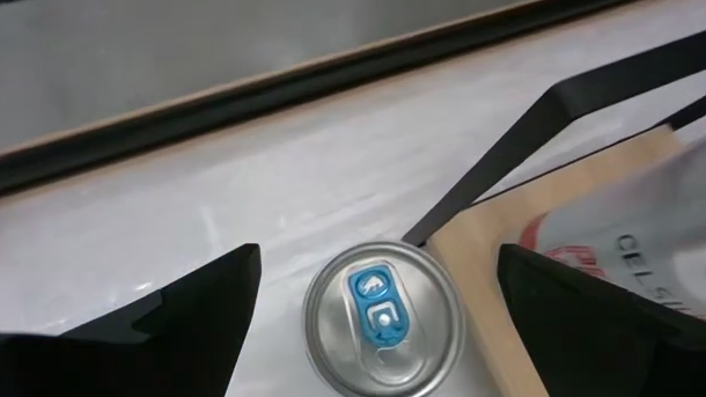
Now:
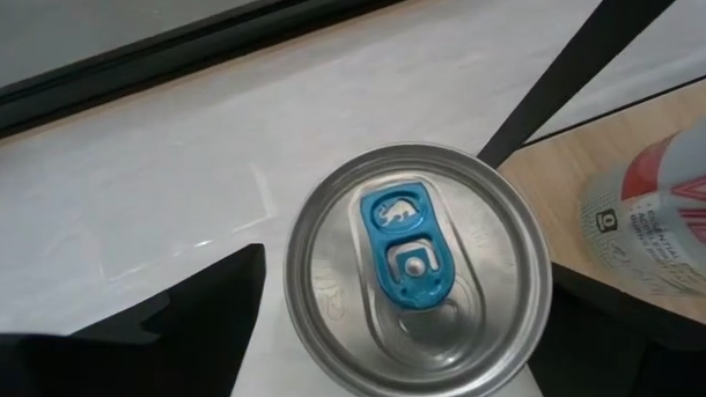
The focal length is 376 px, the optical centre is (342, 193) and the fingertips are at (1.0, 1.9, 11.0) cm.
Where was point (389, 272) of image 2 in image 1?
[368, 323]
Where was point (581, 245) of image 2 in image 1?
[495, 287]
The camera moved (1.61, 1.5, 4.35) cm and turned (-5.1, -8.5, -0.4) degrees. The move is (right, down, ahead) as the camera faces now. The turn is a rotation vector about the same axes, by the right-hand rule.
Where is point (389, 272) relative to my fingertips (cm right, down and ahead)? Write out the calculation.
Same point in image 1: (368, 323)
Lens distortion: small
Without the rotation = (368, 323) rotated by (5.1, 8.5, 0.4) degrees = (423, 289)
Parallax in x = 423 − 389 = 34 px
Pixels from centre = 423 − 342 = 81 px
Depth = (focal length × move right − pixels from centre × move ahead) / parallax = (376 × 1.61 − 81 × 4.35) / 34 = (605.36 − 352.35) / 34 = 253.01 / 34 = 7.4 cm
Right of the camera = (x − centre x) × depth / focal length = (389 − 342) × 7.4 / 376 = 0.9 cm
Down from the camera = (y − centre y) × depth / focal length = (272 − 193) × 7.4 / 376 = 1.6 cm
Offset = (right, down, depth) − fingertips = (0.9, 1.6, 7.4) − (1.0, 1.9, 11.0) = (-0.1, -0.3, -3.6) cm
Would closing now pinch that exact spot? maybe
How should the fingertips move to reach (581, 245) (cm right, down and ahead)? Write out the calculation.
Same point in image 1: (495, 287)
Lens distortion: small
Without the rotation = (495, 287) rotated by (5.1, 8.5, 0.4) degrees = (560, 259)
Parallax in x = 560 − 581 = -21 px
Pixels from centre = 560 − 342 = 218 px
Depth = (focal length × move right − pixels from centre × move ahead) / parallax = (376 × 1.61 − 218 × 4.35) / (-21) = (605.36 − 948.3) / (-21) = -342.94 / (-21) = 16.3 cm
Right of the camera = (x − centre x) × depth / focal length = (581 − 342) × 16.3 / 376 = 10.4 cm
Down from the camera = (y − centre y) × depth / focal length = (245 − 193) × 16.3 / 376 = 2.3 cm
Offset = (right, down, depth) − fingertips = (10.4, 2.3, 16.3) − (1.0, 1.9, 11.0) = (9.4, 0.4, 5.3) cm
Would closing now pinch that exact spot? no
